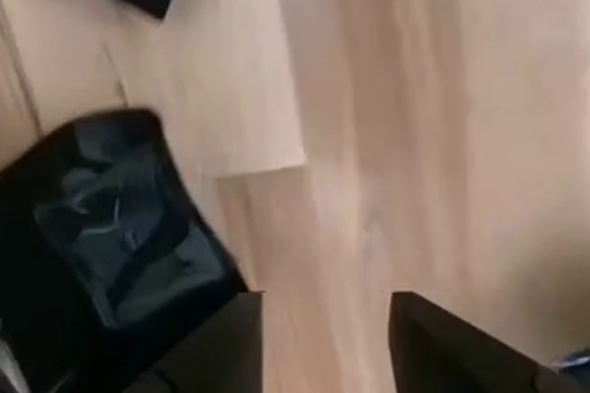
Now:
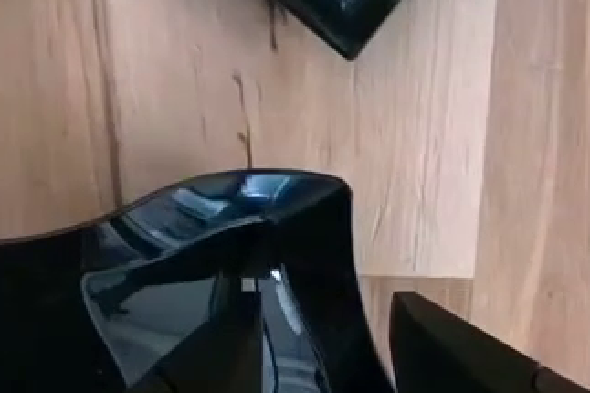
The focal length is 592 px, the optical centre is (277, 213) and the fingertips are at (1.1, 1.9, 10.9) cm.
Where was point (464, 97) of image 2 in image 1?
[266, 27]
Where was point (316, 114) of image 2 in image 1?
[164, 61]
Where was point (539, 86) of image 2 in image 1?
[318, 9]
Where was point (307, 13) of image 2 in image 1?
out of view
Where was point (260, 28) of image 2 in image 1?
[110, 9]
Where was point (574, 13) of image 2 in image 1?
out of view
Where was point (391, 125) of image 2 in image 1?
[220, 58]
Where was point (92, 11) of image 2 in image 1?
out of view
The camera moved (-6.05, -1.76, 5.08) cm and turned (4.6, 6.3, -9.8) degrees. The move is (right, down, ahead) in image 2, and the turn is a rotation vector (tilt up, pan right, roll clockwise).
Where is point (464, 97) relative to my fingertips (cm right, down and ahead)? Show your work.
In image 1: (266, 27)
Lens distortion: small
Corrected for the turn = (266, 27) rotated by (-4.6, -6.3, 9.8) degrees = (229, 72)
Shift in x = 229 - 464 = -235 px
Pixels from centre = 229 - 277 = -48 px
Depth = (focal length * move right - pixels from centre * move ahead) / shift = (592 * (-6.05) - (-48) * 5.08) / (-235) = (-3581.6 - (-243.84)) / (-235) = -3337.76 / (-235) = 14.2 cm
Right of the camera = (x - centre x) * depth / focal length = (464 - 277) * 14.2 / 592 = 4.5 cm
Down from the camera = (y - centre y) * depth / focal length = (97 - 213) * 14.2 / 592 = -2.8 cm
From the fingertips = (right, down, depth) - fingertips = (4.5, -2.8, 14.2) - (1.1, 1.9, 10.9) = (3.4, -4.7, 3.3) cm
Would the fingertips close on that exact spot? no
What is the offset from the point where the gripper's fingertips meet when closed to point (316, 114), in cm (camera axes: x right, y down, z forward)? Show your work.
In image 1: (164, 61)
Lens distortion: small
Corrected for the turn = (164, 61) rotated by (-4.6, -6.3, 9.8) degrees = (122, 85)
Shift in x = 122 - 316 = -194 px
Pixels from centre = 122 - 277 = -155 px
Depth = (focal length * move right - pixels from centre * move ahead) / shift = (592 * (-6.05) - (-155) * 5.08) / (-194) = (-3581.6 - (-787.4)) / (-194) = -2794.2 / (-194) = 14.4 cm
Right of the camera = (x - centre x) * depth / focal length = (316 - 277) * 14.4 / 592 = 0.9 cm
Down from the camera = (y - centre y) * depth / focal length = (114 - 213) * 14.4 / 592 = -2.4 cm
From the fingertips = (right, down, depth) - fingertips = (0.9, -2.4, 14.4) - (1.1, 1.9, 10.9) = (-0.2, -4.3, 3.5) cm
Would the fingertips close on that exact spot? no
